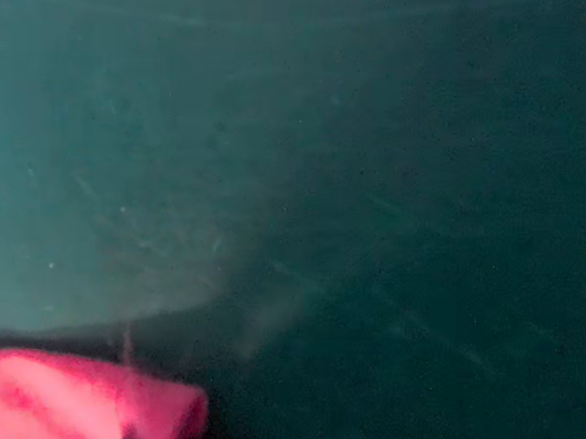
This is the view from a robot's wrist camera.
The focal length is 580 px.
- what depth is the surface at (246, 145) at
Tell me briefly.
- 3.2 inches, roughly.
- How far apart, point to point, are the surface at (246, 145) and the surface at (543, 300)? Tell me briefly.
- Looks like 1.5 inches.
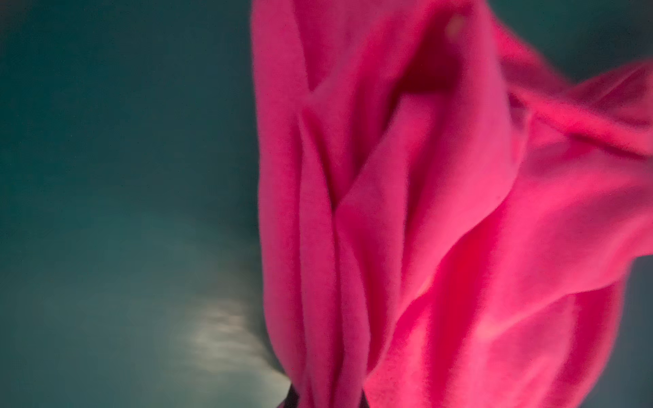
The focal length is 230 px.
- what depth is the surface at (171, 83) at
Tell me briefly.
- 3.7 inches, roughly.
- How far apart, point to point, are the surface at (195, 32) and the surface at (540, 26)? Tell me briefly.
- Looks like 6.1 inches.
